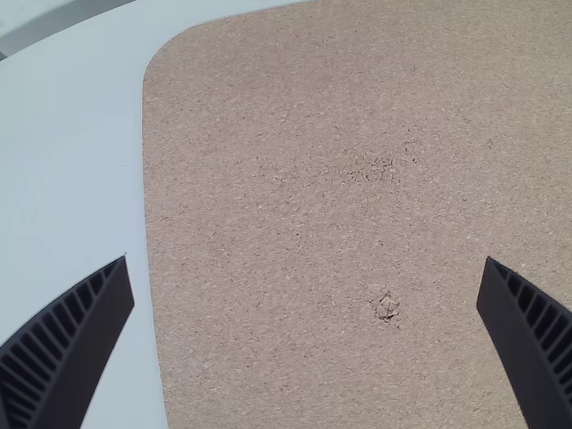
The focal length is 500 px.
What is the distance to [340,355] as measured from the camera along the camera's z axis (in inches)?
9.06

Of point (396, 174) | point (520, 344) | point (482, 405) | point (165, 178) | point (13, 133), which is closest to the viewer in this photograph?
point (520, 344)

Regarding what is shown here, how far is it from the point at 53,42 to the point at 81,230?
16.0 cm

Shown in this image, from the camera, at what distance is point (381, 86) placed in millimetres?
260

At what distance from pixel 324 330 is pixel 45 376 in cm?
16.7

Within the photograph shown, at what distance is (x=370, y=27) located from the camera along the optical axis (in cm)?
27.1

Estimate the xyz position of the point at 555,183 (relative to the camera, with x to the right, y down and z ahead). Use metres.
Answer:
(0.145, -0.017, 0.232)

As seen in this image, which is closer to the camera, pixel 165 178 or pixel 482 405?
pixel 482 405

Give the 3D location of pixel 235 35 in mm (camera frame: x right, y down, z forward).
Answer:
(-32, -110, 285)

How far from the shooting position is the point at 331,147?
256 mm

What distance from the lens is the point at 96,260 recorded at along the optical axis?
265 millimetres

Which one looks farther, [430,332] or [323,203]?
[323,203]

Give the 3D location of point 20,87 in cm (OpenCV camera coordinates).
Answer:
(-20.5, -9.7, 31.2)

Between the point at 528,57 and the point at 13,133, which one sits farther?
the point at 13,133

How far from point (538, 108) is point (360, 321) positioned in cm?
15.6

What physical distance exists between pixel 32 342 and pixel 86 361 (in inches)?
0.65

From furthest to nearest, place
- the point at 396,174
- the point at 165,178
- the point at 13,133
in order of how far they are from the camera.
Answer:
1. the point at 13,133
2. the point at 165,178
3. the point at 396,174

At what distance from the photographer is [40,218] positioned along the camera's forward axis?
0.918 ft

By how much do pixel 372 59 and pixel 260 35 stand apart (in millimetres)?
70

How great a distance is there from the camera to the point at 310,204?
25.0cm

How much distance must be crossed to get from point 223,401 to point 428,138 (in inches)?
6.78

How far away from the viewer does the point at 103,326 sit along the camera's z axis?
0.11 metres

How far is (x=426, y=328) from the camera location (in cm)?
22.7
